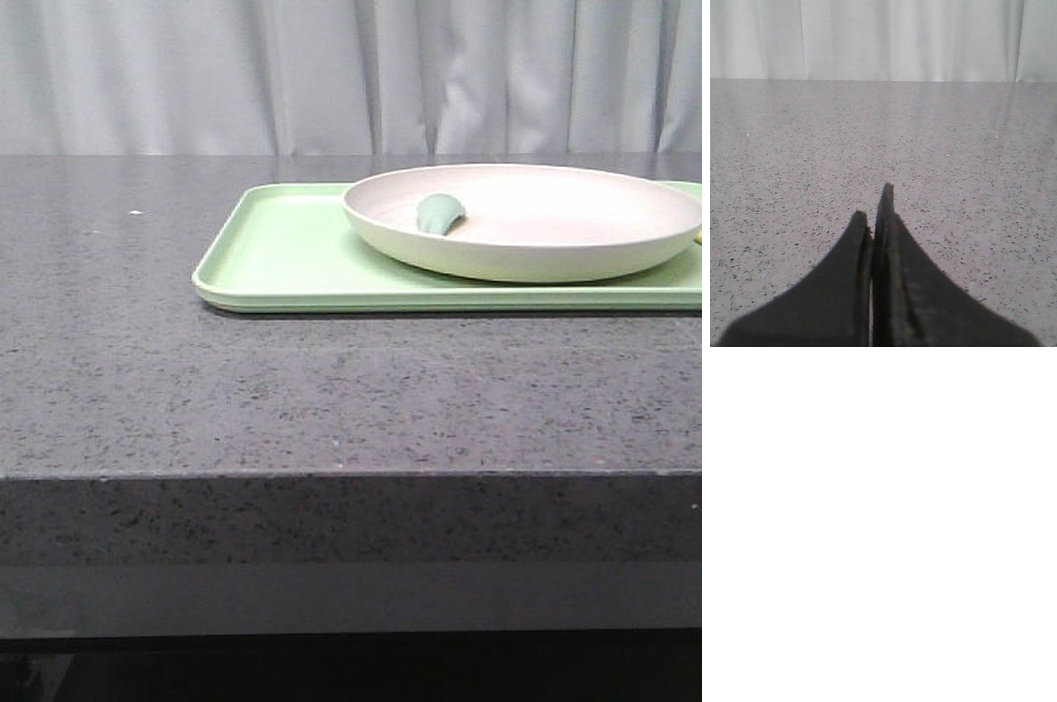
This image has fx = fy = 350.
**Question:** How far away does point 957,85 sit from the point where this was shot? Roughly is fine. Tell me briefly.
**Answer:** Close to 29 inches.

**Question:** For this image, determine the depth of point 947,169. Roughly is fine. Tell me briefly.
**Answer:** Point 947,169 sits about 15 inches away.

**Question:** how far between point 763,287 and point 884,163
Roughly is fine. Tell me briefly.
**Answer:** ~8 inches

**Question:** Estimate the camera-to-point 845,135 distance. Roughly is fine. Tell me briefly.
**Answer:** I'd estimate 18 inches.

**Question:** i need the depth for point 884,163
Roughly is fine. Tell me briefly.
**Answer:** Point 884,163 sits about 15 inches away.

